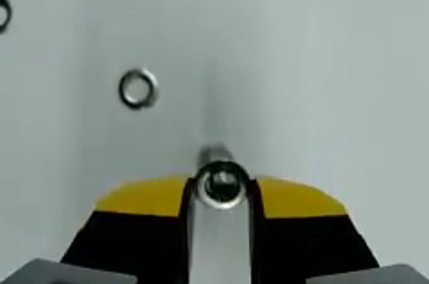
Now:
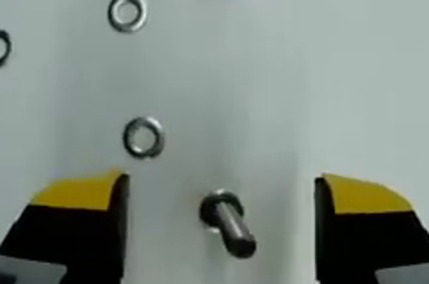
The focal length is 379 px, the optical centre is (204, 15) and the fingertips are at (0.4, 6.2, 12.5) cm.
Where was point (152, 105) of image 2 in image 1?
[145, 57]
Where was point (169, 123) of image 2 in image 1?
[161, 75]
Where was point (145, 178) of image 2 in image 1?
[140, 130]
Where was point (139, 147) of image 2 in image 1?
[134, 98]
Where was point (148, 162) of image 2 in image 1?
[143, 113]
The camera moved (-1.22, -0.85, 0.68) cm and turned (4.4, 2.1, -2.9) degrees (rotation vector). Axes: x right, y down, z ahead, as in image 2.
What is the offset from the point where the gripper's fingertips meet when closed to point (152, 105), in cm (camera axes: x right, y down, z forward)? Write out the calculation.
Same point in image 1: (145, 57)
Lens distortion: small
Corrected for the turn = (145, 57) rotated by (-4.4, -2.1, 2.9) degrees = (127, 84)
Disparity in x = 127 − 152 = -25 px
Pixels from centre = 127 − 204 = -77 px
Depth = (focal length × move right − pixels from centre × move ahead) ÷ disparity = (379 × (-1.22) − (-77) × 0.68) ÷ (-25) = (-462.38 − (-52.36)) ÷ (-25) = -410.02 ÷ (-25) = 16.4 cm
Right of the camera = (x − centre x) × depth ÷ focal length = (152 − 204) × 16.4 ÷ 379 = -2.3 cm
Down from the camera = (y − centre y) × depth ÷ focal length = (105 − 15) × 16.4 ÷ 379 = 3.9 cm
Offset = (right, down, depth) − fingertips = (-2.3, 3.9, 16.4) − (0.4, 6.2, 12.5) = (-2.7, -2.3, 3.9) cm
Between the fingers? no
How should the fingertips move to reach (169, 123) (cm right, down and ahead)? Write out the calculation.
Same point in image 1: (161, 75)
Lens distortion: small
Corrected for the turn = (161, 75) rotated by (-4.4, -2.1, 2.9) degrees = (142, 103)
Disparity in x = 142 − 169 = -27 px
Pixels from centre = 142 − 204 = -62 px
Depth = (focal length × move right − pixels from centre × move ahead) ÷ disparity = (379 × (-1.22) − (-62) × 0.68) ÷ (-27) = (-462.38 − (-42.16)) ÷ (-27) = -420.22 ÷ (-27) = 15.6 cm
Right of the camera ≈ -1.5 cm
Down from the camera ≈ 4.6 cm
Offset = (right, down, depth) − fingertips = (-1.5, 4.6, 15.6) − (0.4, 6.2, 12.5) = (-1.9, -1.6, 3.1) cm
Between the fingers? no
